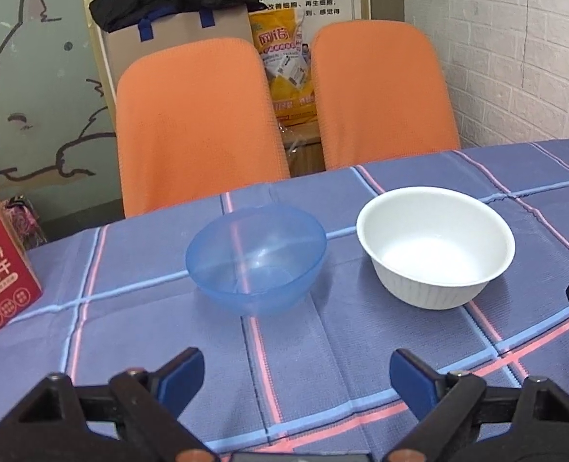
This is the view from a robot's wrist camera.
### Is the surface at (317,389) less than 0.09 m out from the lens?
nope

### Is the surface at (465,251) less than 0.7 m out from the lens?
yep

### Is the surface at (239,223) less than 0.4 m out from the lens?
yep

